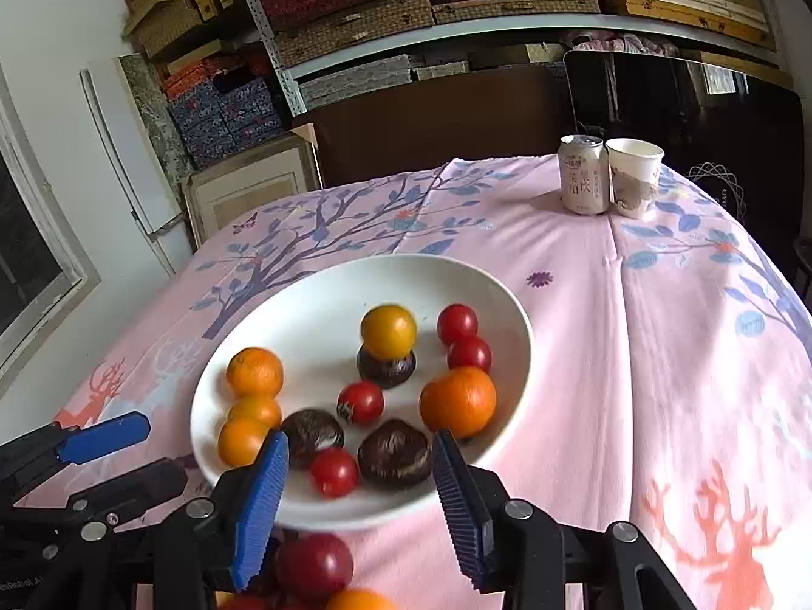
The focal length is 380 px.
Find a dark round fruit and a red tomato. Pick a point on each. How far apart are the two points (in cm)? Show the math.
Dark round fruit: at (394, 454), depth: about 20.0 cm
Red tomato: at (458, 322), depth: about 25.6 cm
Gap across the image: about 9.0 cm
Depth gap = 25.6 - 20.0 = 5.6 cm
Total distance = sqrt(gap across the image^2 + depth gap^2) = sqrt(9.0^2 + 5.6^2) = 10.6 cm
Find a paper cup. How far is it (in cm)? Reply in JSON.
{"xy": [633, 160], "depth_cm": 29.2}
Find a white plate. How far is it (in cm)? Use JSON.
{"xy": [310, 322], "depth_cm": 34.9}
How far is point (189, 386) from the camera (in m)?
0.355
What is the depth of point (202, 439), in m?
0.246
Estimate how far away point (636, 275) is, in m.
0.272
